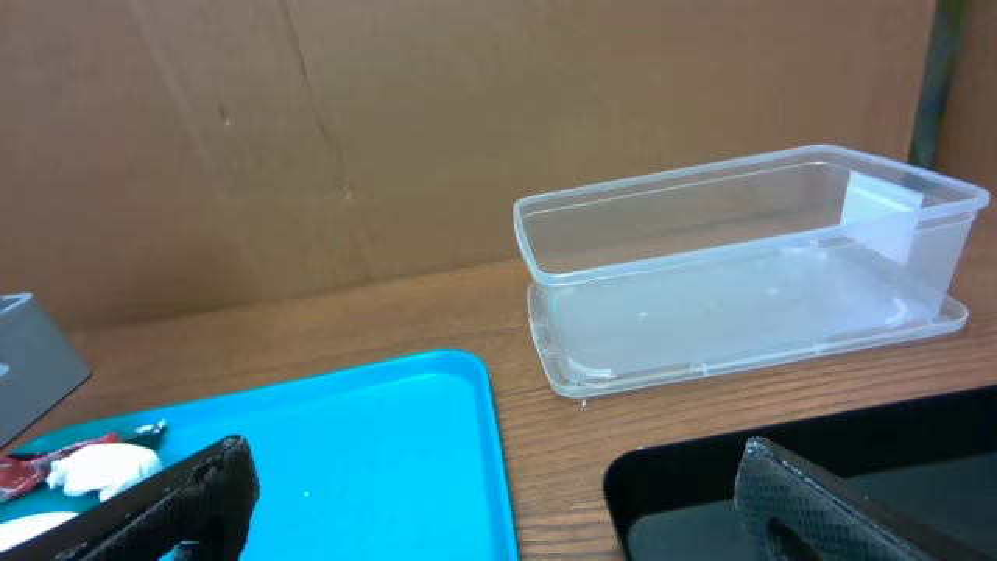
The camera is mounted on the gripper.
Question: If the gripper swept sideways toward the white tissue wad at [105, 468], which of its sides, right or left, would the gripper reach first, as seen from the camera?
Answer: Right

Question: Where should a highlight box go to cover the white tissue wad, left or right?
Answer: Left

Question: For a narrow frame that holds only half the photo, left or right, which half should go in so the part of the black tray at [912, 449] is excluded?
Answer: Left

